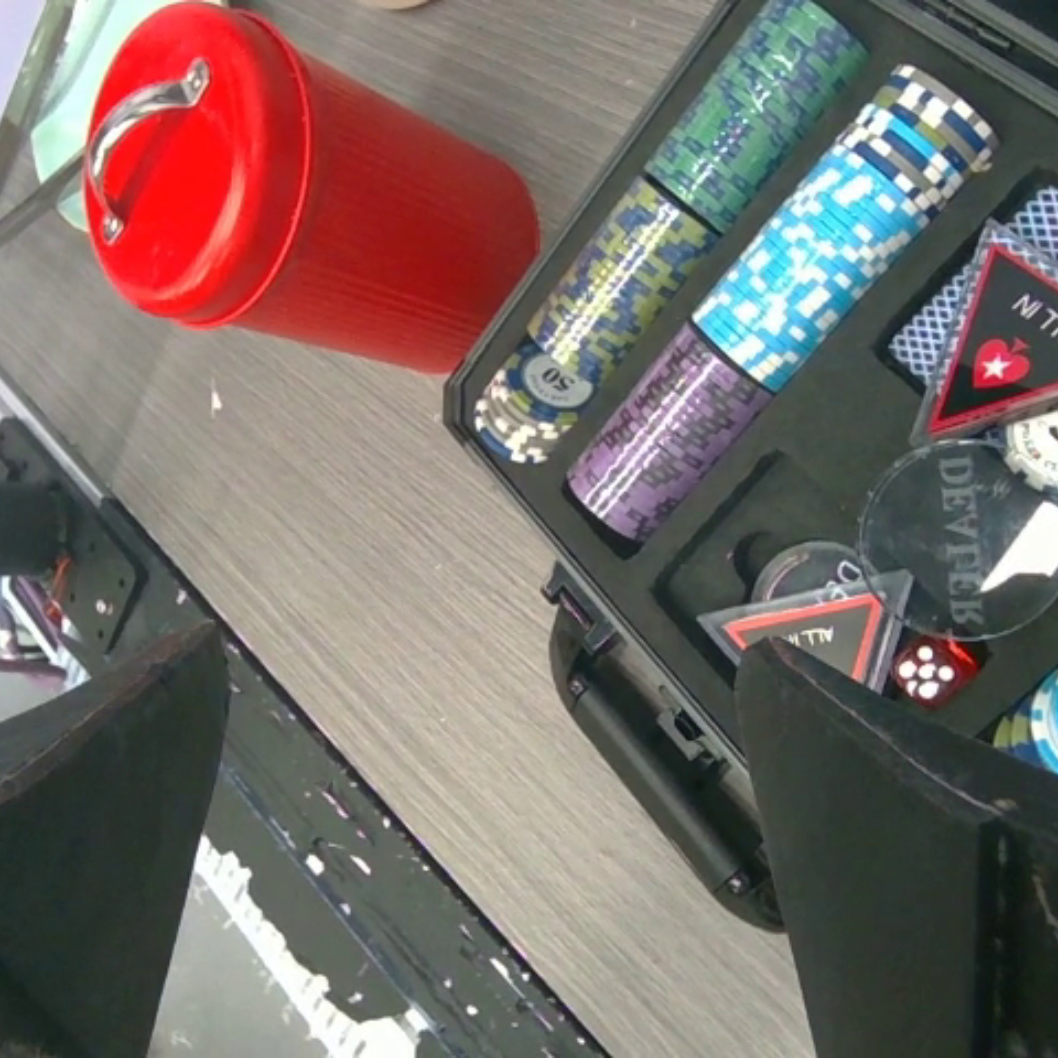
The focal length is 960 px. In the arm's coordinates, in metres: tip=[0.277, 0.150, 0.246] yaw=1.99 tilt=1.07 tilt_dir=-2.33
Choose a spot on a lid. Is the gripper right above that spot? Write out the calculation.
Lid: pixel (201, 153)
Spot straight below the gripper: (858, 628)
Offset right in the image ≈ -0.163 m
Offset up in the image ≈ 0.157 m
Image right, in the arm's axes = (cos(yaw), sin(yaw)) = (cos(1.99), sin(1.99)) = (-0.407, 0.913)
Image up, in the arm's axes = (-sin(yaw), cos(yaw)) = (-0.913, -0.407)
Move = offset right × image right + offset up × image up = -0.163 × (-0.407, 0.913) + 0.157 × (-0.913, -0.407) = (-0.077, -0.213) m
Target = tip + move = (0.277, 0.150) + (-0.077, -0.213) = (0.200, -0.063) m
Distance to move = √((-0.077)² + (-0.213)²) = 0.226 m
Lined up (within 0.02 m)? 0.226 ≥ 0.02, so no
